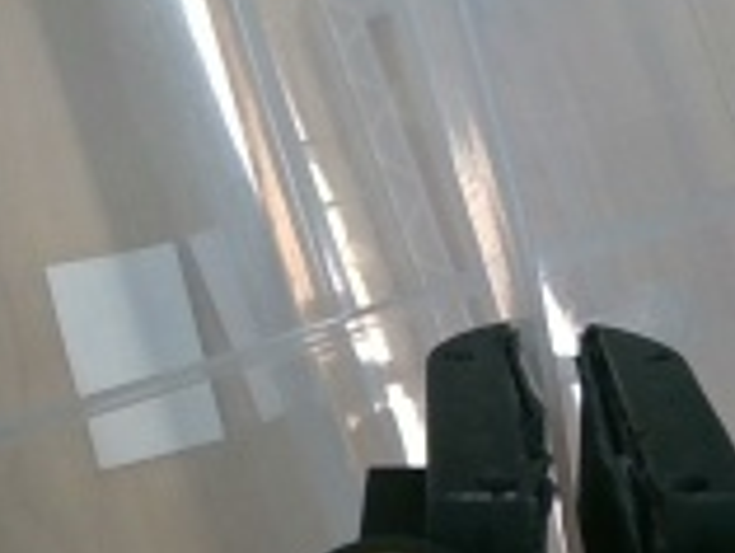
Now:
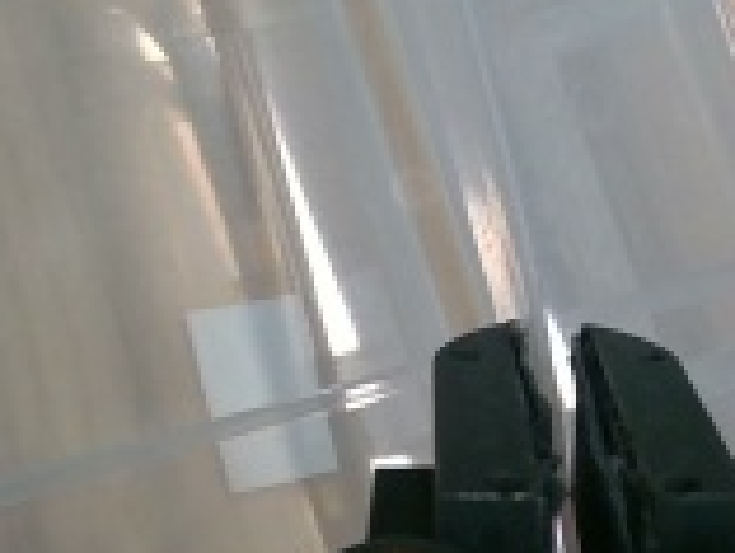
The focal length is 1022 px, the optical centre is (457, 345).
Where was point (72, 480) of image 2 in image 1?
out of view
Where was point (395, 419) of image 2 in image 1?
[291, 385]
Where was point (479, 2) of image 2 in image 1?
out of view
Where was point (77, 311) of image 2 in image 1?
out of view
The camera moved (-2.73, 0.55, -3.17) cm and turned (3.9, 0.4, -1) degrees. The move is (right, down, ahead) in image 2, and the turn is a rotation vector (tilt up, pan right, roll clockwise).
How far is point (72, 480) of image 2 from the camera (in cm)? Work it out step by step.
Match in image 1: out of view, so can't triangulate
Depth ≈ 26.8 cm
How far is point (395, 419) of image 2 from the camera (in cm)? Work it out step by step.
Match in image 1: (291, 385)
Lens distortion: small
Without the rotation = (291, 385) rotated by (-3.9, -0.4, 1) degrees = (282, 452)
Disparity in x = 282 - 395 = -113 px
Pixels from centre = 282 - 457 = -175 px
Depth = (focal length · move right - pixels from centre · move ahead) / disparity = (1022 · (-2.73) - (-175) · (-3.17)) / (-113) = (-2790.06 - 554.75) / (-113) = -3344.81 / (-113) = 29.6 cm
